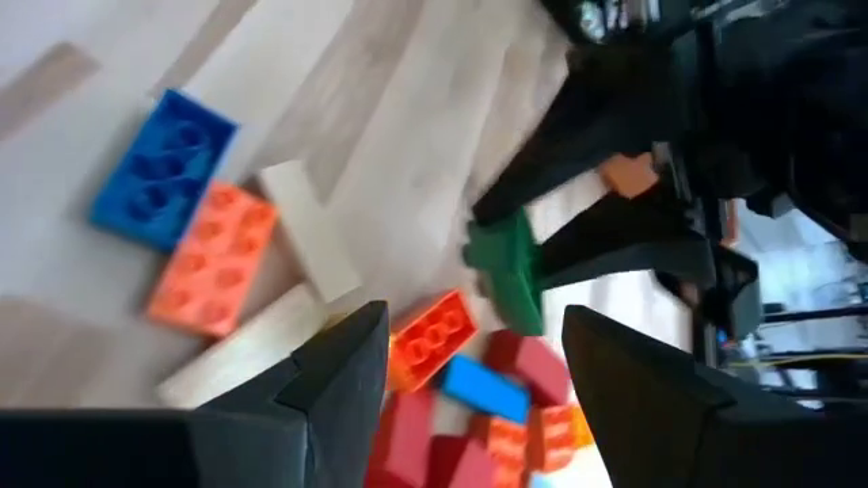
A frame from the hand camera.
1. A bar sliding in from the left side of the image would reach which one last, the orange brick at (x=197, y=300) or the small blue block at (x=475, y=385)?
the small blue block
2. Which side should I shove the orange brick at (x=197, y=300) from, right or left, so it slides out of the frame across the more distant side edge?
left
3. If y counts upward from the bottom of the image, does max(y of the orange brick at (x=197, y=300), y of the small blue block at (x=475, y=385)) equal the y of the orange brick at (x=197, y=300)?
yes
